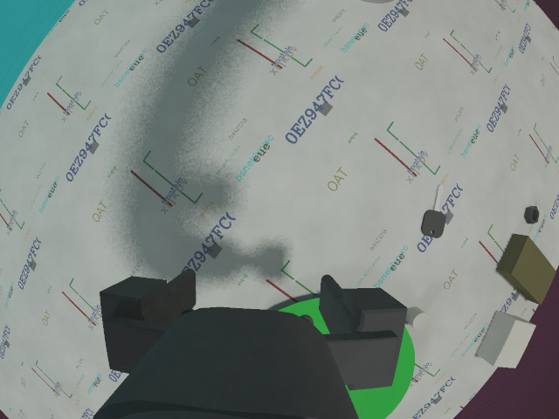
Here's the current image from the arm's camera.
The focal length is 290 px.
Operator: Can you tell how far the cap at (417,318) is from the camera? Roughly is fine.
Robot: Approx. 9 inches
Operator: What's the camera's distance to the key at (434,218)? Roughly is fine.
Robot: Approx. 10 inches
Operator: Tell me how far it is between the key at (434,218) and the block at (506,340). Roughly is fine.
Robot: Approx. 7 inches
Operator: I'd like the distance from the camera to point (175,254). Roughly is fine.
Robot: Approx. 10 inches
